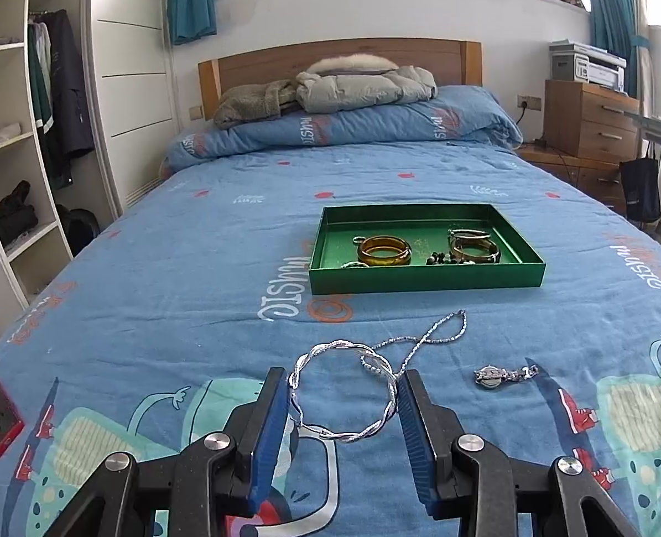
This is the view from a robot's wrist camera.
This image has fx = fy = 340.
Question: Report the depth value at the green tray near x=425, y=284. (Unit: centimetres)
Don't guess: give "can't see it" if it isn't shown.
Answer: around 39.5 centimeters

